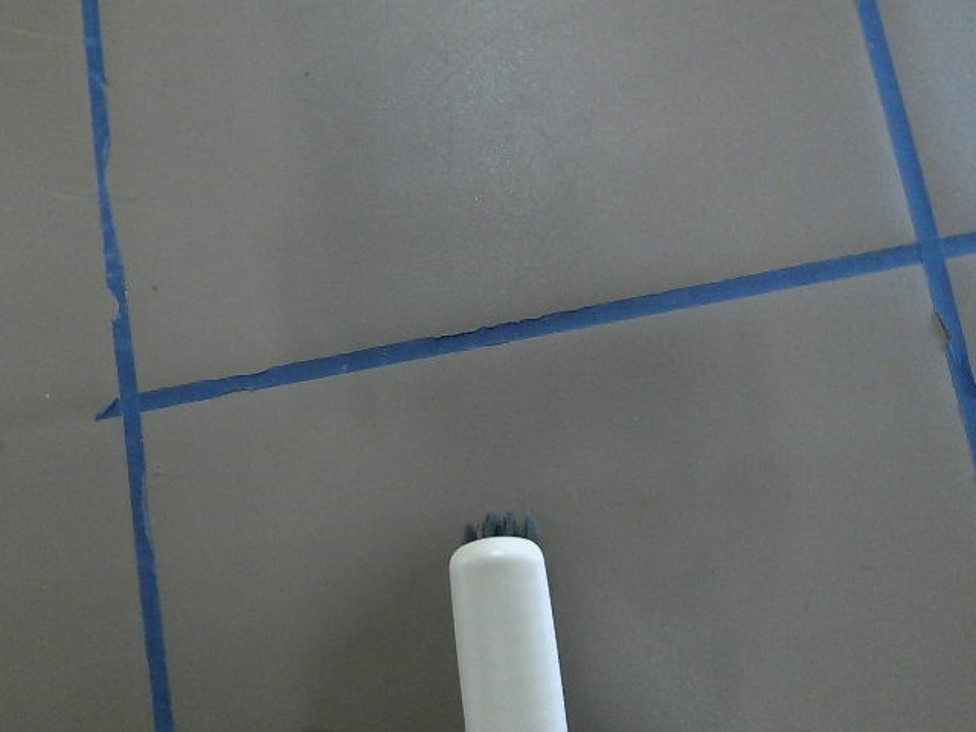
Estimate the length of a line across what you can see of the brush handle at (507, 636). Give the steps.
Real size ~ 4.0 cm
Opposite edges: (456, 643), (554, 631)
Size in the image = sqrt((554 - 456)**2 + (643 - 631)**2) = 99 px
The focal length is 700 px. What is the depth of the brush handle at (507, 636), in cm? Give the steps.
Distance = focal length * real size / size in the image = 700 * 4.0 / 99 = 28.3 cm
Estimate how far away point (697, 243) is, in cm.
34.6
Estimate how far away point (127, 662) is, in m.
0.35
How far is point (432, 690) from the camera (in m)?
0.34
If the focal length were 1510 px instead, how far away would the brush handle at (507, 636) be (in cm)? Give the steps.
Distance = focal length * real size / size in the image = 1510 * 4.0 / 99 = 61.0 cm
